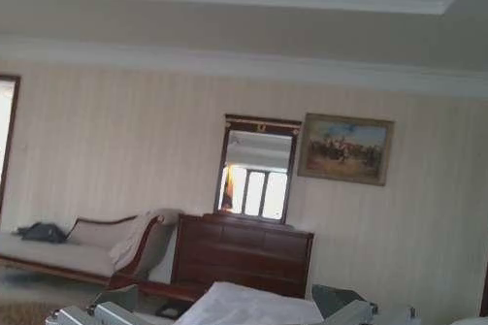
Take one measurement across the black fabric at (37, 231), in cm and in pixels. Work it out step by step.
Real size ≈ 46.1 cm
Edge pixels: (18, 230), (65, 234)
Apparent size = sqrt((65 - 18)^2 + (234 - 230)^2) = 47 px
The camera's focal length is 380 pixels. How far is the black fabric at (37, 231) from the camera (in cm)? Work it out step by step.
Distance from the camera = focal length * real size / apparent size = 380 * 46.1 / 47 = 372.7 cm
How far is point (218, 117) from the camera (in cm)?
368.0
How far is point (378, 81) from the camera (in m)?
3.431
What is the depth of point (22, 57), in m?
4.031
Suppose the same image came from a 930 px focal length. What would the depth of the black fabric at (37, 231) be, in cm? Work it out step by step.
Distance from the camera = focal length * real size / apparent size = 930 * 46.1 / 47 = 912.2 cm
